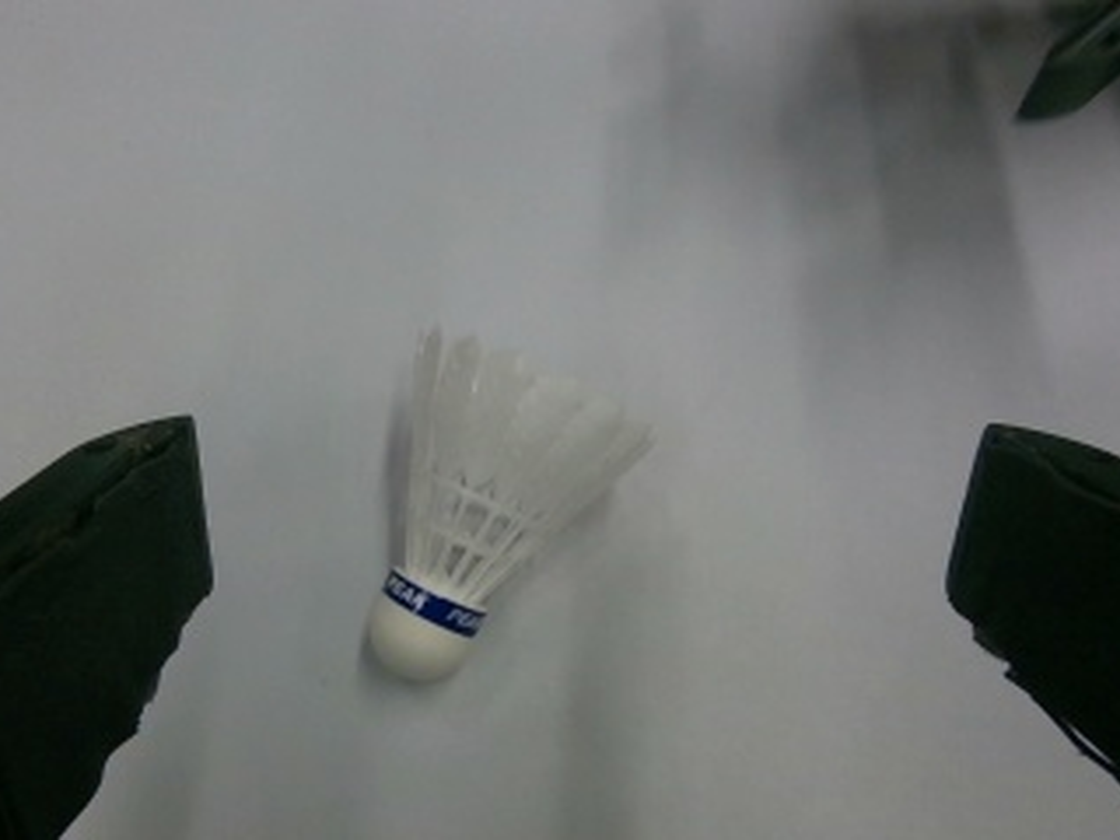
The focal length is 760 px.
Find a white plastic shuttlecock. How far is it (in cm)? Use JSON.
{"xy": [526, 446], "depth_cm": 16.9}
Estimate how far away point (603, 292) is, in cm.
24.0
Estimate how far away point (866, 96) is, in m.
0.267
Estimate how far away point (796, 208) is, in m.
0.249
